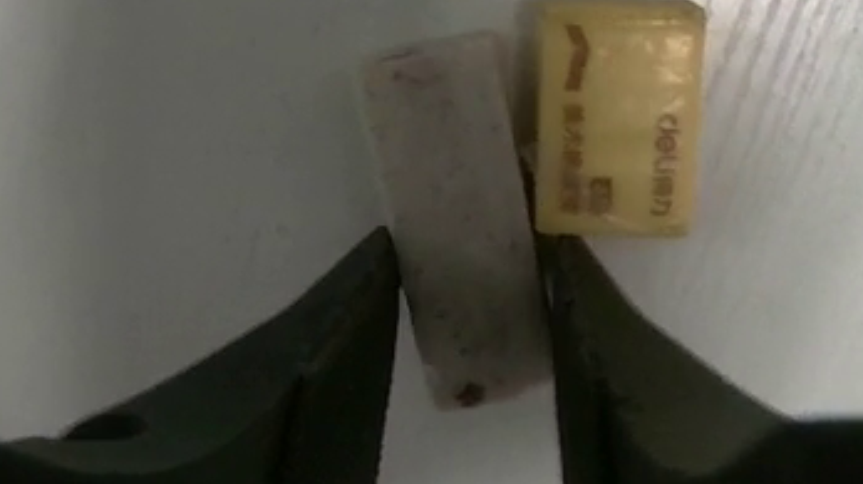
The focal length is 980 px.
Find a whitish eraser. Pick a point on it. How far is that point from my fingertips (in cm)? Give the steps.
Where the fingertips would meet: at (472, 249), depth ~ 14.9 cm
Whitish eraser: at (432, 95), depth ~ 13.2 cm
Ahead = object depth - fingertip depth = 13.2 - 14.9 = -1.7 cm
Right of the fingertips ~ -0.5 cm
Down from the fingertips ~ -2.3 cm
Distance = sqrt(ahead**2 + right**2 + down**2) = sqrt((-1.7)**2 + (-0.5)**2 + (-2.3)**2) = 2.9 cm
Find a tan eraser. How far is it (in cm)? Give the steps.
Location: (621, 58)
Edge pixels: (540, 115), (701, 117)
Apparent size = sqrt((701 - 540)**2 + (117 - 115)**2) = 161 px
True size ~ 2.2 cm
Depth = focal length * true size / apparent size = 980 * 2.2 / 161 = 13.4 cm
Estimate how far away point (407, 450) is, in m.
0.160
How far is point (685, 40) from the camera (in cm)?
12.9
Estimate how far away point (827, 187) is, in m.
0.147
